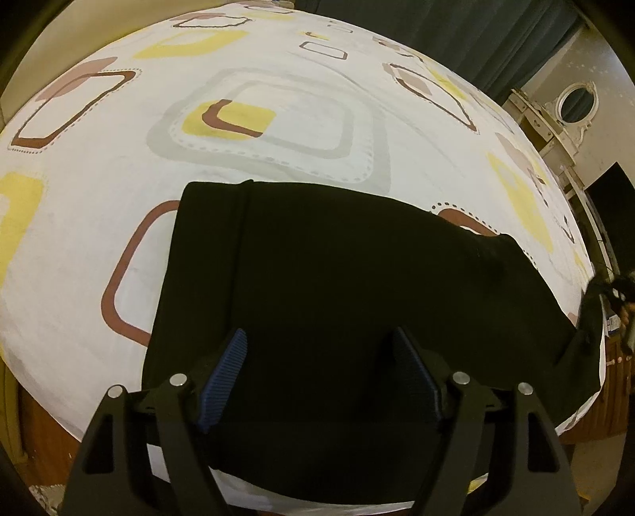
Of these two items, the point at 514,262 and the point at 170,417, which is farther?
the point at 514,262

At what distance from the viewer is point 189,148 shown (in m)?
0.155

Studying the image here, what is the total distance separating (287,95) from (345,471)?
0.319 m

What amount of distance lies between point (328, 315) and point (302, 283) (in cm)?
2.1

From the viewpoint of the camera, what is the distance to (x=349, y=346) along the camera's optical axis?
0.116 m

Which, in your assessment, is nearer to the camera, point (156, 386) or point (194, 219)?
point (156, 386)

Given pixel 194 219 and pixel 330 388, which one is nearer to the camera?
pixel 330 388

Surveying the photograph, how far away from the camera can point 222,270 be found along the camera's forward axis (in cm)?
11.8

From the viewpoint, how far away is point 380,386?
11.0 cm

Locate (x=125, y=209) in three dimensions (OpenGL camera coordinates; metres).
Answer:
(-0.129, 0.038, -0.120)

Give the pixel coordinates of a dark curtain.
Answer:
(476,31)

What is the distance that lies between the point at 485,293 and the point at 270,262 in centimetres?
15.9

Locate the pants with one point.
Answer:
(591, 317)

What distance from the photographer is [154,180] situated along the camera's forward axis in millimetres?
135

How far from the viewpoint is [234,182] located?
15.3cm

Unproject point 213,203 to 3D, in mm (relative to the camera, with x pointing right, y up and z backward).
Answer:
(-64, 38, -133)

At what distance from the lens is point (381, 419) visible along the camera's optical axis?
0.335 ft

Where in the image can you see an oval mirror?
[575,103]

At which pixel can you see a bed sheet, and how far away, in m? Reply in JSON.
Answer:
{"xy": [277, 118], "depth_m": 0.197}

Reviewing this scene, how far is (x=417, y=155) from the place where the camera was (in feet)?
0.789
